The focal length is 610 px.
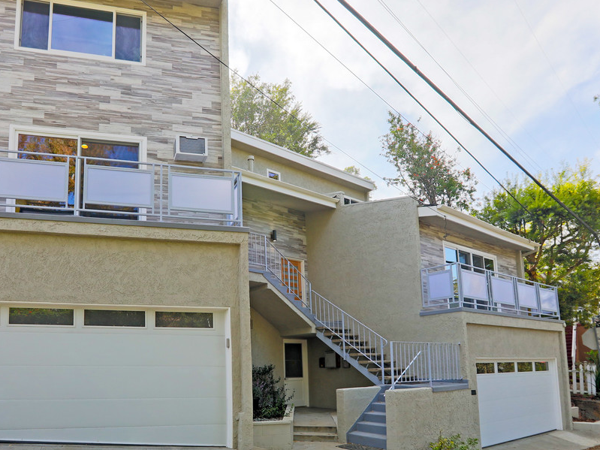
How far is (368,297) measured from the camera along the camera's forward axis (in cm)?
1641

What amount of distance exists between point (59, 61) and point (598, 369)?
742 inches

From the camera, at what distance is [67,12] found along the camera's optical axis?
40.3 feet

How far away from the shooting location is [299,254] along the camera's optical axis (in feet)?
58.0

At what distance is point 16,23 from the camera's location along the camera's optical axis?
1187cm

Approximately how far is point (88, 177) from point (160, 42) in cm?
423

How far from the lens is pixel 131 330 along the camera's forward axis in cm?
1010

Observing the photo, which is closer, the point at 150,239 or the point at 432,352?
the point at 150,239

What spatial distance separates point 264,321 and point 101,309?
600cm

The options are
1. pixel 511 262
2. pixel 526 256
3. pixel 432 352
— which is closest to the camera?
pixel 432 352

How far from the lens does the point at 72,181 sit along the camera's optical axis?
1111 centimetres

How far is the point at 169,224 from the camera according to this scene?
1024cm

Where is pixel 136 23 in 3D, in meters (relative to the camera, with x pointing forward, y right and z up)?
(12.71, -3.40, 4.18)

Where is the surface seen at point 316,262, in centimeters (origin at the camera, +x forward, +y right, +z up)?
(1768, 48, -108)

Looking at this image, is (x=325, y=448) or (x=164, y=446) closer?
(x=164, y=446)

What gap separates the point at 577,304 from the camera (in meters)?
24.8

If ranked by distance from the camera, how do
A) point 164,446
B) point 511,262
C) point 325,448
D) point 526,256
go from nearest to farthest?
point 164,446 → point 325,448 → point 511,262 → point 526,256

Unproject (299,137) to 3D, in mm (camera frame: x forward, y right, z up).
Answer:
(34680, -42, 4972)

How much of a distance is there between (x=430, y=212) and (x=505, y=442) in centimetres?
590

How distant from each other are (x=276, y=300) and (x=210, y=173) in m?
3.54

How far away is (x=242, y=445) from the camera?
32.8ft

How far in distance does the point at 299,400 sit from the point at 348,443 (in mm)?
4308

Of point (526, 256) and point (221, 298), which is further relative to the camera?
point (526, 256)
